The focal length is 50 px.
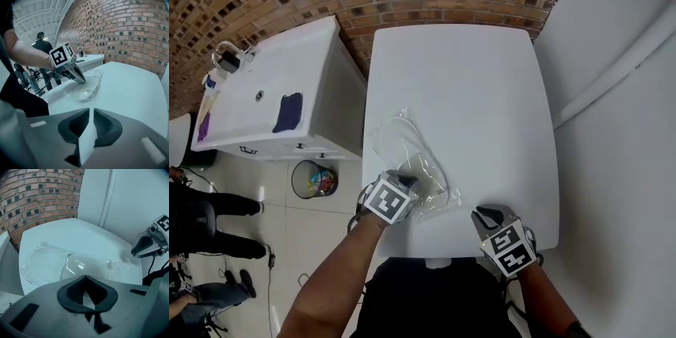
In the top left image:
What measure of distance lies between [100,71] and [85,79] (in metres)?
0.186

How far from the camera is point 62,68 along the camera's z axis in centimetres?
18.4

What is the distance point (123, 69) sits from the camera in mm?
356

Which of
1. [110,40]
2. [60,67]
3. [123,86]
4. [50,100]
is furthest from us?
[110,40]

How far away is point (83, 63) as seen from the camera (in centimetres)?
57.8

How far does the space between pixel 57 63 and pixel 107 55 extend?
0.760 metres

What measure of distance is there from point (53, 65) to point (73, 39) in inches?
61.25

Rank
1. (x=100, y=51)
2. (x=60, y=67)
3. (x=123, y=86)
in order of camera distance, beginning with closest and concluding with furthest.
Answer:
(x=60, y=67)
(x=123, y=86)
(x=100, y=51)

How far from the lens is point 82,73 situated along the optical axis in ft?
0.890

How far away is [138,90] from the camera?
16.4 cm

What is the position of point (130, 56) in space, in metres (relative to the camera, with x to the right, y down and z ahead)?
(0.524, -0.343, 0.390)

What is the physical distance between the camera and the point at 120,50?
0.450 meters

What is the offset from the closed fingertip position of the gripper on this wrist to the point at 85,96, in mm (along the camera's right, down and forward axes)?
(-7, -5, 92)

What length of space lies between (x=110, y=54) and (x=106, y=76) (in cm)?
52.5

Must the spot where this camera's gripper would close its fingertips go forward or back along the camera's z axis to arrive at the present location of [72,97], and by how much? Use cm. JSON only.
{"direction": "forward", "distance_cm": 12.7}

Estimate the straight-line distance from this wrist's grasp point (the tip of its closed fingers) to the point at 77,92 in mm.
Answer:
129

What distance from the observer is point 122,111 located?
0.130m

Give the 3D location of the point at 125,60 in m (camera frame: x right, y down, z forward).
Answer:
(0.511, -0.310, 0.467)

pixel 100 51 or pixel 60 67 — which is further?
pixel 100 51

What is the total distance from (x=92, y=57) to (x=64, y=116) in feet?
2.712

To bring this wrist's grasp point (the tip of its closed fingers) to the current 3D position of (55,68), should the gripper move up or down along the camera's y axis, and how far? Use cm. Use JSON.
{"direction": "up", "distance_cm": 11.5}

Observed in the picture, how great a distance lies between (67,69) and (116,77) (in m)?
0.285

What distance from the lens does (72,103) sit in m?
0.205

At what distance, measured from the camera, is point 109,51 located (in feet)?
1.962

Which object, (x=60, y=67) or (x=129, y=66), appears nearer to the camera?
(x=60, y=67)

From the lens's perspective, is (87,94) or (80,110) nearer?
(80,110)

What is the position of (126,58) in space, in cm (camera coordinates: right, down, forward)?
(51.2, -32.4, 44.6)
